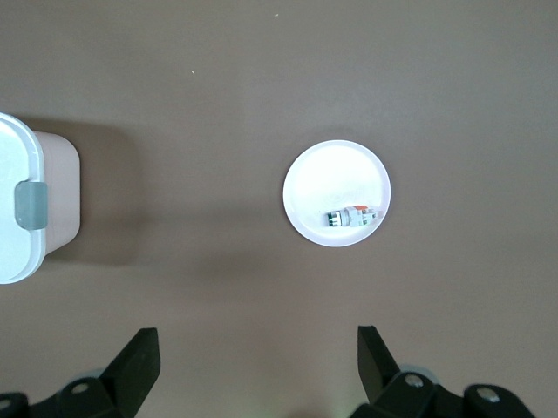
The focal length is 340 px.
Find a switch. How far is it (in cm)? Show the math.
Location: (355, 216)
Opposite edges: (327, 216), (377, 216)
Span in pixels = 377 − 327 = 50 px
Physical span ≈ 8.5 cm
Distance = focal length × physical span / span in pixels = 340 × 8.5 / 50 = 57.8 cm
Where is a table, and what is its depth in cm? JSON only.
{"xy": [260, 358], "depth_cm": 65.0}
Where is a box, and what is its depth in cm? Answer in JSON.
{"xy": [19, 209], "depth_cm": 44.3}
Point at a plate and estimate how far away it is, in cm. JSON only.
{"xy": [336, 183], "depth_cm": 59.1}
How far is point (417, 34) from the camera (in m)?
0.552
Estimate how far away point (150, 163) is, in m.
0.592
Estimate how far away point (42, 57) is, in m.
0.564
